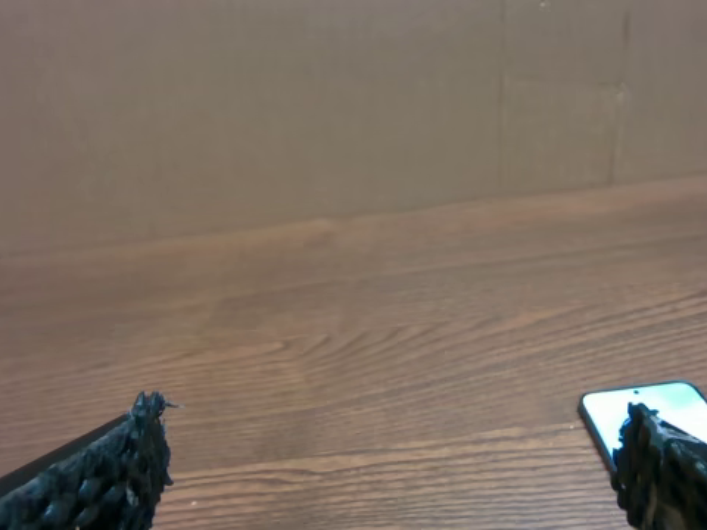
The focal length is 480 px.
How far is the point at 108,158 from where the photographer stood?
0.612 meters

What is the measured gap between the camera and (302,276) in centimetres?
51.4

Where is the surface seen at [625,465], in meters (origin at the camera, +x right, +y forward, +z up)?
(0.054, 0.090, -0.040)

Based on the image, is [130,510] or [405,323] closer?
[130,510]

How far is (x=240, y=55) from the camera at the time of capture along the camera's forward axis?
552 millimetres

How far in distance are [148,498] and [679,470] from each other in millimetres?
94

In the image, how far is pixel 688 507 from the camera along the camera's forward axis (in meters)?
0.070

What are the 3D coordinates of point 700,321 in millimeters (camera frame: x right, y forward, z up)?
(274, 351, -45)

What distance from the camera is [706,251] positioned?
435 mm

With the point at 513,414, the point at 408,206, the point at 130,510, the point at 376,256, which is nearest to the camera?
the point at 130,510

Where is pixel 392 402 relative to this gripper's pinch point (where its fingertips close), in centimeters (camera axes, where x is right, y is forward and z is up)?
(2.0, 23.9, -6.3)

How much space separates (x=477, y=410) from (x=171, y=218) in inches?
19.19

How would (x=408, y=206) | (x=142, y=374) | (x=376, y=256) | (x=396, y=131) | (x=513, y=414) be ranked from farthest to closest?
(x=408, y=206), (x=396, y=131), (x=376, y=256), (x=142, y=374), (x=513, y=414)

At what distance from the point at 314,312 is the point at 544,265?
230 mm

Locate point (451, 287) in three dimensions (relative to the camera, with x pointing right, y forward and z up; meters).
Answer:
(0.094, 0.453, -0.022)

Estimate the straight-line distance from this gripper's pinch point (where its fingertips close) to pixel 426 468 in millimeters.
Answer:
210

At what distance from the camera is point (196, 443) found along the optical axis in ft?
1.091

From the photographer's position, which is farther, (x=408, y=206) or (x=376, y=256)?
(x=408, y=206)

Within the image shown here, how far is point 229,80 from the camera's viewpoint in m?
0.565

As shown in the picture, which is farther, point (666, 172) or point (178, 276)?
point (666, 172)

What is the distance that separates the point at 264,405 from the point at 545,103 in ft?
1.549

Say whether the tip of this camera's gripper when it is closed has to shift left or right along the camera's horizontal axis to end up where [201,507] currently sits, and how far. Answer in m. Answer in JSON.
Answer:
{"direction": "left", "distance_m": 0.097}

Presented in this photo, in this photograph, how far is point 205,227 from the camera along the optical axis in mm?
652

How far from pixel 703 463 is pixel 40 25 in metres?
0.680

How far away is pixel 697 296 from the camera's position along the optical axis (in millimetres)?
378

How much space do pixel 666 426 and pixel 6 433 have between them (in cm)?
43.7

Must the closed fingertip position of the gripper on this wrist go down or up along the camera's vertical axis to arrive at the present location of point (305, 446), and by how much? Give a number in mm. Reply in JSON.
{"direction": "down", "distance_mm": 84}
